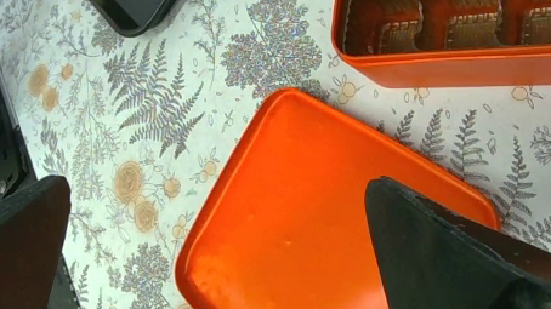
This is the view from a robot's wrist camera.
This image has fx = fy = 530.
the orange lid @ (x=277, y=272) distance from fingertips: 24.5 cm
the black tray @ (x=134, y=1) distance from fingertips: 42.8 cm
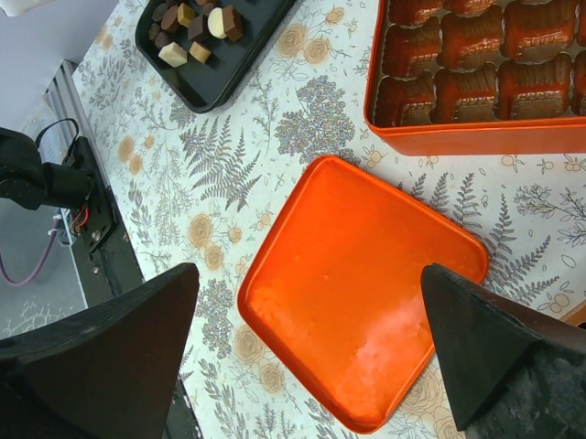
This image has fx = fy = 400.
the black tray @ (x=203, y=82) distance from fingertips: 42.6 cm
